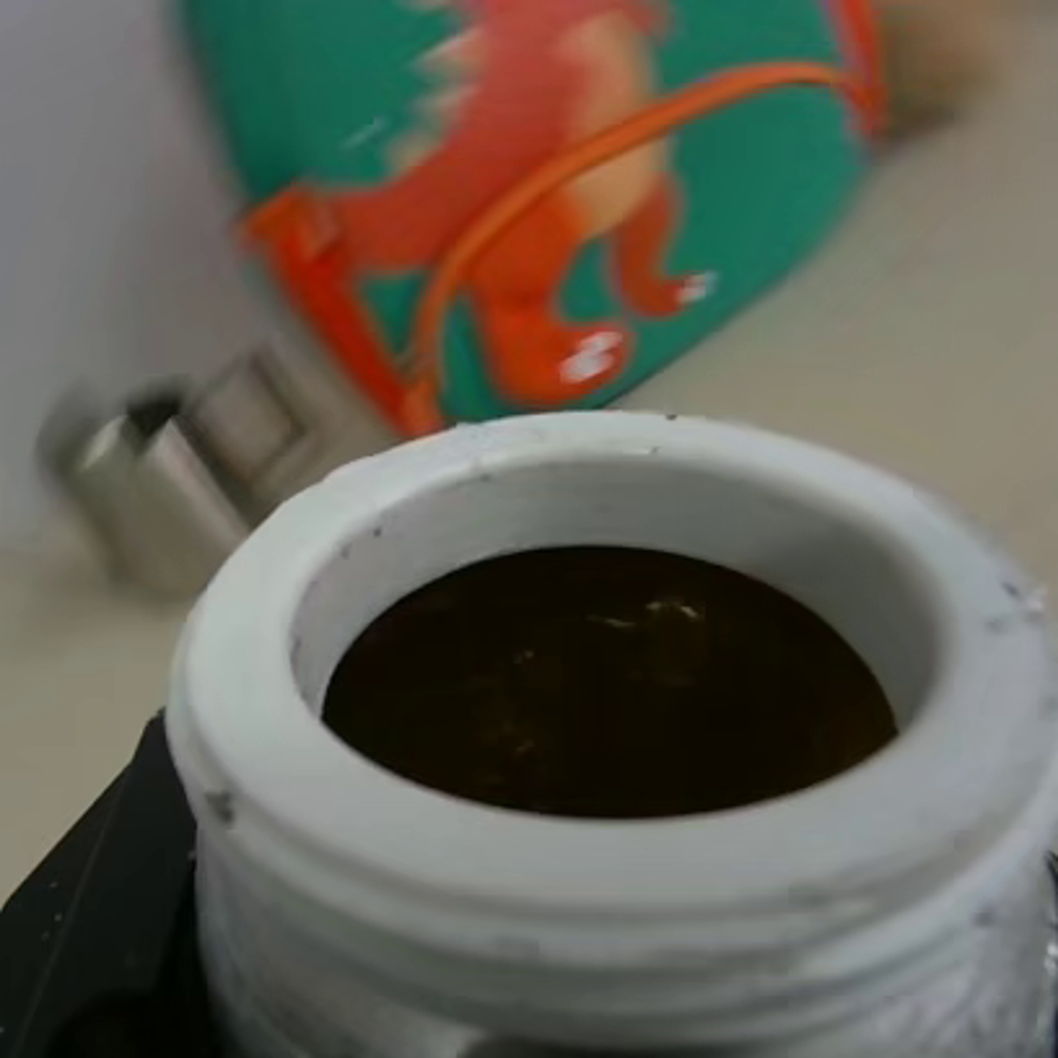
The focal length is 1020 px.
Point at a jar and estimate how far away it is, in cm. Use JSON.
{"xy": [781, 1004], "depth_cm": 5.4}
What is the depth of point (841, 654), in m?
0.068
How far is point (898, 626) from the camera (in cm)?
6.3
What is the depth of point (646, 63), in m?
0.345
